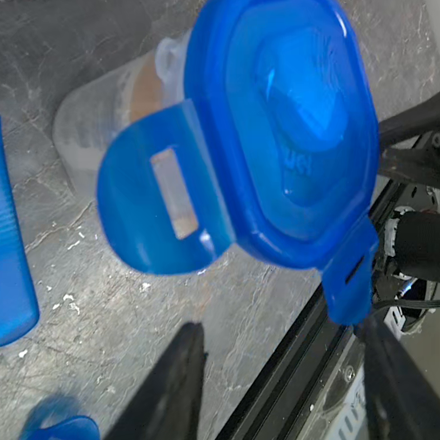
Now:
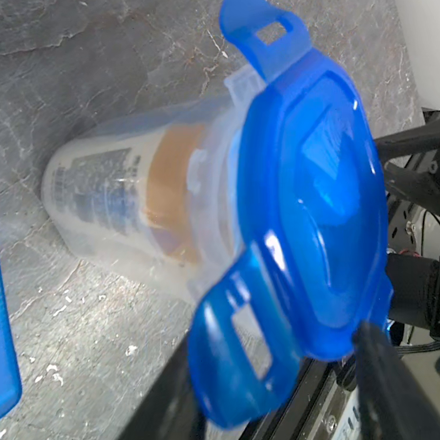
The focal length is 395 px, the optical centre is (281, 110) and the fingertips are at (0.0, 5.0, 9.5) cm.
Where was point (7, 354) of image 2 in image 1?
[24, 279]
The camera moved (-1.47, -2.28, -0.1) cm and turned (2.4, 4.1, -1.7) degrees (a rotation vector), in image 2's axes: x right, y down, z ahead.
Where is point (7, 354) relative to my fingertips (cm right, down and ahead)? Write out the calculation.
Match in image 1: (24, 279)
Lens distortion: small
Corrected for the turn = (24, 279) rotated by (-2.4, -4.1, 1.7) degrees = (-30, 300)
Parallax in y = 300 − 354 = -54 px
Pixels from centre = 300 − 110 = 190 px
Depth = (focal length × move down − pixels from centre × move ahead) ÷ parallax = (395 × (-2.28) − 190 × (-0.1)) ÷ (-54) = (-900.6 − (-19)) ÷ (-54) = -881.6 ÷ (-54) = 16.3 cm
Right of the camera ≈ -11.3 cm
Down from the camera ≈ 9.4 cm
Offset = (right, down, depth) − fingertips = (-11.3, 9.4, 16.3) − (0.0, 5.0, 9.5) = (-11.3, 4.4, 6.8) cm
Is that point where the fingertips would close? no
